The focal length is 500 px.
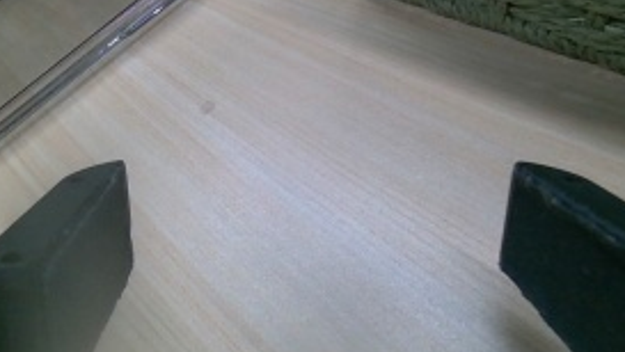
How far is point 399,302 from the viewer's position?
125 millimetres

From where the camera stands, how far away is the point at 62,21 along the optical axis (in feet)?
0.799

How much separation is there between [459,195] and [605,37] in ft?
0.191

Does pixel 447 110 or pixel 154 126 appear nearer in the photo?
pixel 447 110

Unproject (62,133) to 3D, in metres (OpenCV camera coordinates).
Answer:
(-0.102, -0.017, 0.195)

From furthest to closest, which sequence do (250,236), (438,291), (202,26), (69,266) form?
(202,26)
(250,236)
(438,291)
(69,266)

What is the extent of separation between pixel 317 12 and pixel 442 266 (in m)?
0.114

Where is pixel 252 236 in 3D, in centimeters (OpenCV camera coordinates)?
(-1.8, 1.8, 14.5)

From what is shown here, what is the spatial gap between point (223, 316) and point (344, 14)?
120 millimetres

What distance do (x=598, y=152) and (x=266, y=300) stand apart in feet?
0.309

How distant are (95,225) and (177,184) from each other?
0.086 metres

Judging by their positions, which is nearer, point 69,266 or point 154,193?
point 69,266

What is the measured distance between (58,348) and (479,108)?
0.126 metres

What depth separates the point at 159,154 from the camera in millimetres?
174

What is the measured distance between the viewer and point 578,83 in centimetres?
14.6

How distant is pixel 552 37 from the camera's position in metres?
0.150

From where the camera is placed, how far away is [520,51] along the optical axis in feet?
0.517

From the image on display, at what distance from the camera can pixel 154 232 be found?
0.511 feet

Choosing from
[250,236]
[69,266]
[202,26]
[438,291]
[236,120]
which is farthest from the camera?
[202,26]

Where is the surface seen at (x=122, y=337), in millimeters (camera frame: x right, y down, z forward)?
(-54, 46, 138)

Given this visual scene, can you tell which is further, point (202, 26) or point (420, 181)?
point (202, 26)

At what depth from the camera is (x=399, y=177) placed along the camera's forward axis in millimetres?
144

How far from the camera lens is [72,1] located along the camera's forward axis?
0.253 metres
